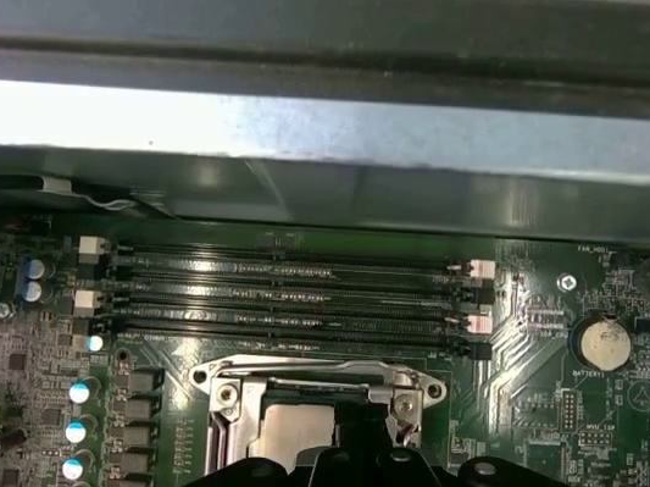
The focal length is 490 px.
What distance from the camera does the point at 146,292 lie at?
194 mm

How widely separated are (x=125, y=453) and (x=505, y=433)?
0.492 ft

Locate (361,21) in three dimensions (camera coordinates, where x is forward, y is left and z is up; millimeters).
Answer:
(49, -4, 23)

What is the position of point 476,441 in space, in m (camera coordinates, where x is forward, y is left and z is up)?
(0.192, -0.060, -0.079)

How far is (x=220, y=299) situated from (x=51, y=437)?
0.284 feet

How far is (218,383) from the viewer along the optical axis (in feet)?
0.625

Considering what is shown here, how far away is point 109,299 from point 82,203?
38 mm

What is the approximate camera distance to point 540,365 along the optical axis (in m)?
0.194

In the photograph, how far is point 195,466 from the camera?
0.191 meters

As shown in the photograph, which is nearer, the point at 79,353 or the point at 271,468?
the point at 271,468

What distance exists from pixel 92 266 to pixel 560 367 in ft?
0.612

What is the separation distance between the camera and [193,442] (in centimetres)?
19.2

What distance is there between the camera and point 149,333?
195 mm

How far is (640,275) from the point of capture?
19.4 cm

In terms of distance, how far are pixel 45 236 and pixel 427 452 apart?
17.8 centimetres

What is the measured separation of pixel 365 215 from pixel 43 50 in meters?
0.125

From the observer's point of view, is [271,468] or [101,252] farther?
[101,252]

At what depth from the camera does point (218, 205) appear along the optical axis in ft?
0.569

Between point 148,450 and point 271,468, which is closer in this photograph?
point 271,468

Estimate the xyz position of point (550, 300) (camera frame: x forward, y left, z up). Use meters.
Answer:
(0.195, -0.092, -0.023)

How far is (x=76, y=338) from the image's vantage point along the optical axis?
0.194 meters
